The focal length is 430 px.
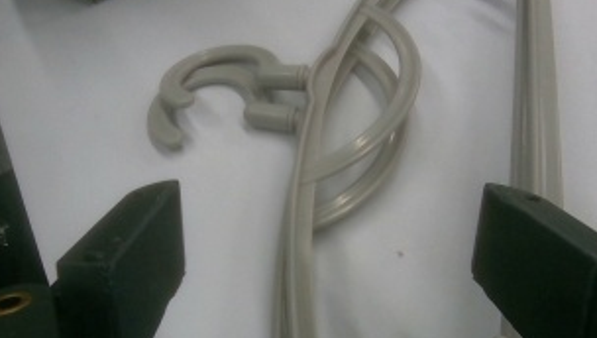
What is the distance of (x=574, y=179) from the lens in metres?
0.190

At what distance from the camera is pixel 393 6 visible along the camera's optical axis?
0.867 feet

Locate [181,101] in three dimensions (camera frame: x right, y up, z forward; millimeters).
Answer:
(-61, 35, 222)

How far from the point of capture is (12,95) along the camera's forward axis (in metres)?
0.244

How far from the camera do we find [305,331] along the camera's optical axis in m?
0.151

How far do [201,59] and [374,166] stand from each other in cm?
12.0

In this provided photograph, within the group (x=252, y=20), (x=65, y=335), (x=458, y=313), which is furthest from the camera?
(x=252, y=20)

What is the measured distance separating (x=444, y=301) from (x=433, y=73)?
4.91 inches

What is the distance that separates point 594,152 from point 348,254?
0.125 m

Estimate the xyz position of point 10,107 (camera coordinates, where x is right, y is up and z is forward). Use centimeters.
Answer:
(-16.4, 3.5, 23.9)

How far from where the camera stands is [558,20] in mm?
251

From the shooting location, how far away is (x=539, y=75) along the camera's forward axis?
20.3 centimetres

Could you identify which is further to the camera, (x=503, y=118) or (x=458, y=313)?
(x=503, y=118)

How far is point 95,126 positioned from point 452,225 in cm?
18.6

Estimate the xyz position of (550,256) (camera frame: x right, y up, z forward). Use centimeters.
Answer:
(4.5, -1.6, 7.7)

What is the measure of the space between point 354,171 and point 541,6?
0.435ft

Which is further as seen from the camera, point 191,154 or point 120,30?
point 120,30

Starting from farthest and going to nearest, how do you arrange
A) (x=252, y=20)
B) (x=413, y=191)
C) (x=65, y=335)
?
1. (x=252, y=20)
2. (x=413, y=191)
3. (x=65, y=335)

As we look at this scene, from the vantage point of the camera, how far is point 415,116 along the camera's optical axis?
0.710 feet

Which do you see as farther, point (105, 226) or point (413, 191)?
point (413, 191)

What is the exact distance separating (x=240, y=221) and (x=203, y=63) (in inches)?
4.14

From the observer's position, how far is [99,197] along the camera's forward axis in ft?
0.657

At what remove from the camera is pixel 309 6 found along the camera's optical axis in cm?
27.3
